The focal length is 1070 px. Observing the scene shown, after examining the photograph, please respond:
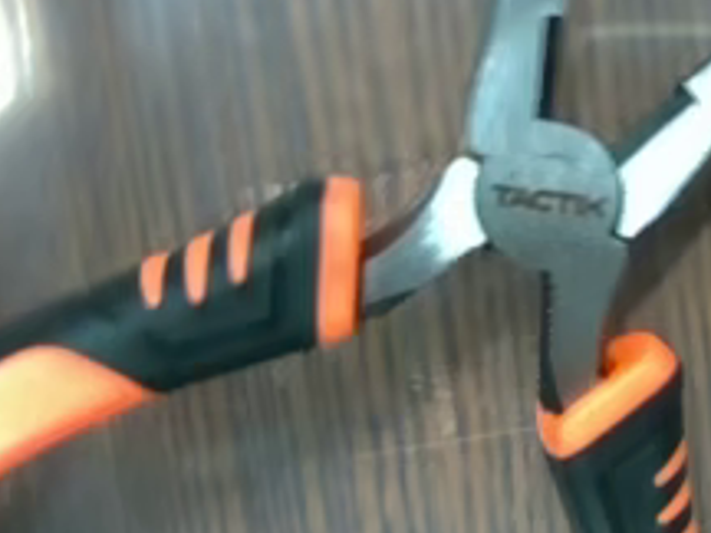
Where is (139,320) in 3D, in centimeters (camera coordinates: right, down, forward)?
(-2.0, 0.6, 11.4)

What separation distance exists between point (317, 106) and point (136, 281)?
0.04 meters

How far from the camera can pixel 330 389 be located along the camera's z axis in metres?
0.14

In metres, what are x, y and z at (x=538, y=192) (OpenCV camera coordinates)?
(0.019, -0.008, 0.113)

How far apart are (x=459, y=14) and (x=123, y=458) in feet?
0.24

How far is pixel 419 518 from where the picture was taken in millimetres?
141

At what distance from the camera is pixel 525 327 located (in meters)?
0.14

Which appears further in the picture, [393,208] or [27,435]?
[393,208]

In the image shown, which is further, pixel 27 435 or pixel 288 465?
pixel 288 465

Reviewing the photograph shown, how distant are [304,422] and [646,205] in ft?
0.18

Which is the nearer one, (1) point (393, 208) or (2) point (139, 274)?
(2) point (139, 274)

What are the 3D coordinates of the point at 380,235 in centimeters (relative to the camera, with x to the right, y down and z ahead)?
(0.3, -0.3, 11.5)

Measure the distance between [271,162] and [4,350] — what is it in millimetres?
40

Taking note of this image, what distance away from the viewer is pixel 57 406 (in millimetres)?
114

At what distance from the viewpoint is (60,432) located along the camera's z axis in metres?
0.12

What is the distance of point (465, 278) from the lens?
136mm

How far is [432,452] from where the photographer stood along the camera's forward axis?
5.48 inches

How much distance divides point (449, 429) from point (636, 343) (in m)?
0.03

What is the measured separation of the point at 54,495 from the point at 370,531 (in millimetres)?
42

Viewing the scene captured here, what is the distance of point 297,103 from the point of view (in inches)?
5.46

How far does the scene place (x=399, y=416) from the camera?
0.14 metres
